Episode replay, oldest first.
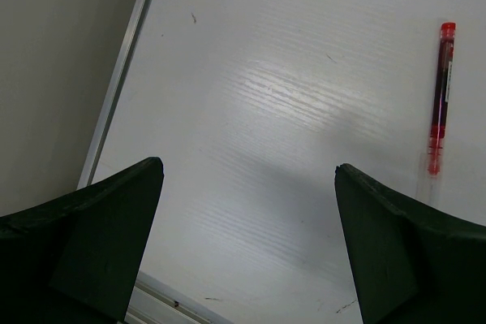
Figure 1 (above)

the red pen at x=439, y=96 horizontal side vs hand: right
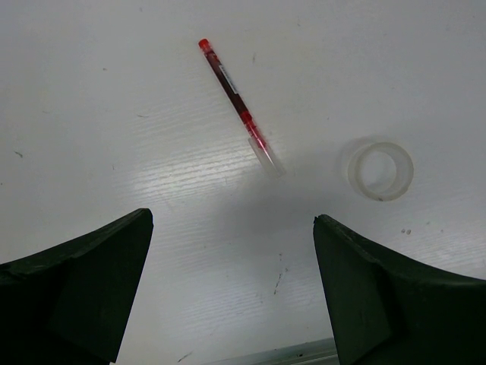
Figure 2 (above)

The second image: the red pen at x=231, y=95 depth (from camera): 10.6 inches
